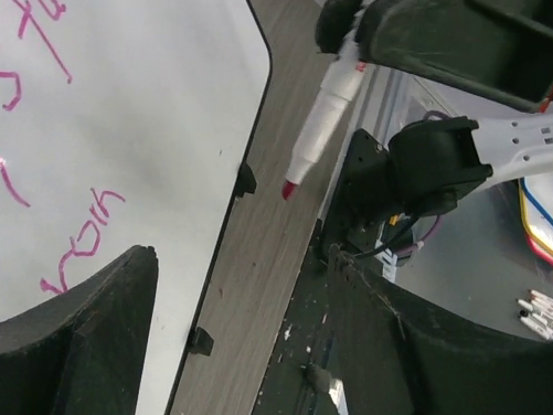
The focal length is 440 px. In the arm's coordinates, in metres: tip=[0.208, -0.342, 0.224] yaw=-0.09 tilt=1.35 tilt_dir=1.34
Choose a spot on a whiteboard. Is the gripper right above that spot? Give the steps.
Whiteboard: pixel (81, 77)
Spot straight below the gripper: (89, 332)
Error right in the image ≈ -0.052 m
Error up in the image ≈ 0.112 m
Image right, in the arm's axes = (cos(yaw), sin(yaw)) = (cos(-0.09), sin(-0.09)) = (0.996, -0.090)
Image up, in the arm's axes = (-sin(yaw), cos(yaw)) = (0.090, 0.996)
Move = error right * image right + error up * image up = -0.052 * (0.996, -0.090) + 0.112 * (0.090, 0.996) = (-0.042, 0.116) m
New position = tip + move = (0.208, -0.342) + (-0.042, 0.116) = (0.166, -0.226) m
Distance to move = sqrt((-0.042)^2 + 0.116^2) = 0.123 m
Lined up (within 0.02 m)? 0.123 >= 0.02, so no
